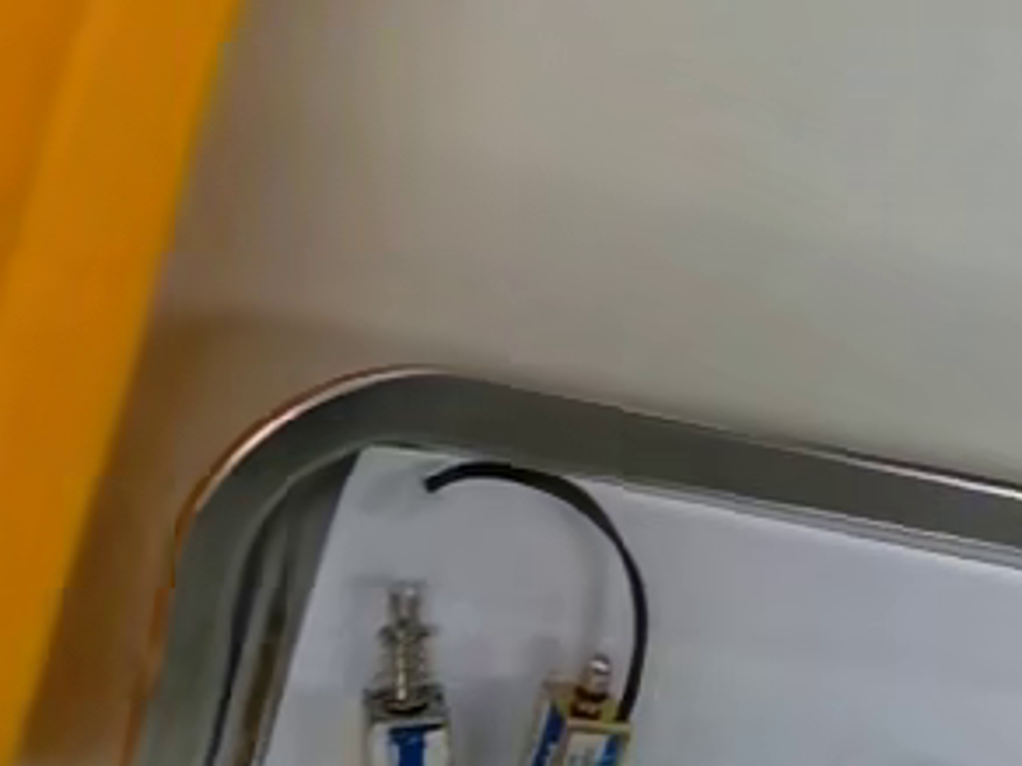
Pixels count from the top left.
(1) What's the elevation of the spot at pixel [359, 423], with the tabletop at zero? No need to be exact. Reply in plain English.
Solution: It's 3 centimetres up.
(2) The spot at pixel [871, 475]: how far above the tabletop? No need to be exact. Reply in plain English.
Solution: Its height is 3 centimetres.
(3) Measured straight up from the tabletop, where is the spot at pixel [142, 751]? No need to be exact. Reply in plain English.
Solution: Its height is 3 centimetres.
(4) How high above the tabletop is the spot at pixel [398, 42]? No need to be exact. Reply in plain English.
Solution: Its height is 0 centimetres.
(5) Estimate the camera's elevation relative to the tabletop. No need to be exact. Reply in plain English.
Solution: It's 23 centimetres up.
